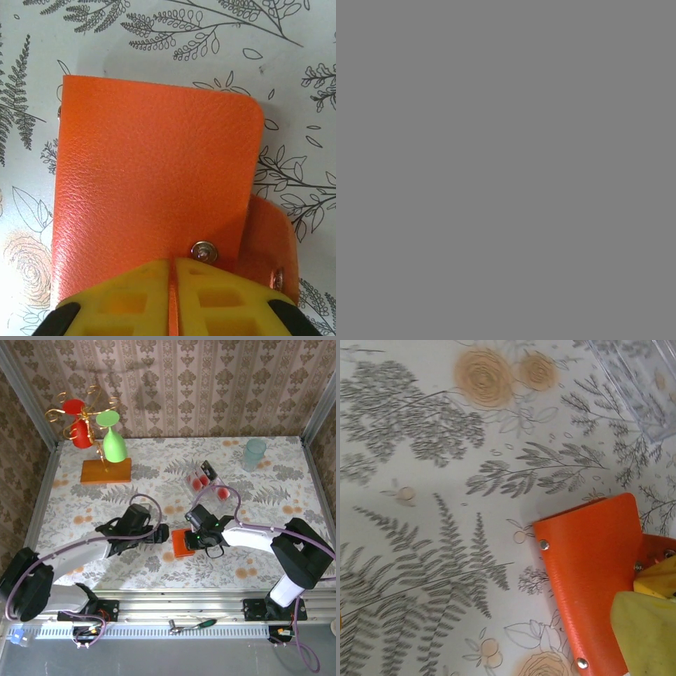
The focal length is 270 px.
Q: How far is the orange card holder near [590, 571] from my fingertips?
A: Something like 0.102 m.
